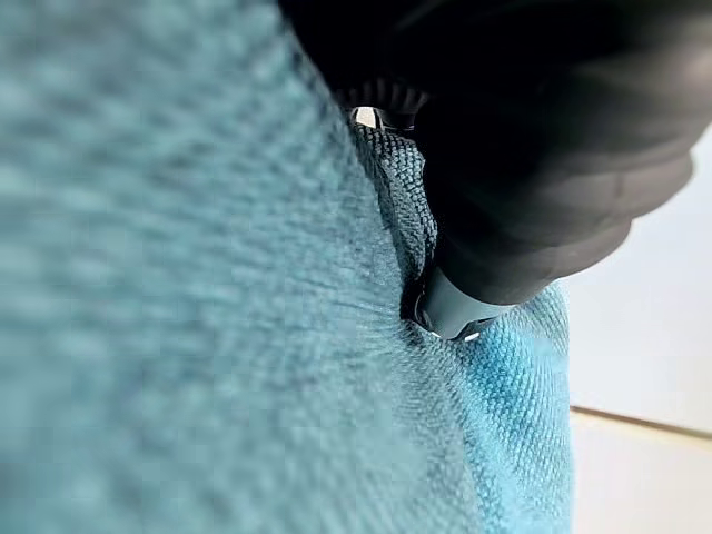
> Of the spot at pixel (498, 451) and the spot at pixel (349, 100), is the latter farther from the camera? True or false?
False.
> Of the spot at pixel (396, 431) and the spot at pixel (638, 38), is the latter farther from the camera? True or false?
False.
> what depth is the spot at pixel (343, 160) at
Roughly 0.069 m from the viewpoint.
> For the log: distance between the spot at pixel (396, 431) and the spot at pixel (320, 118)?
About 0.065 m, straight-line.
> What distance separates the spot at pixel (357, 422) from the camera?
The camera is 0.068 m from the spot at pixel (357, 422).
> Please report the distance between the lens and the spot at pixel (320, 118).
That's 0.062 m.
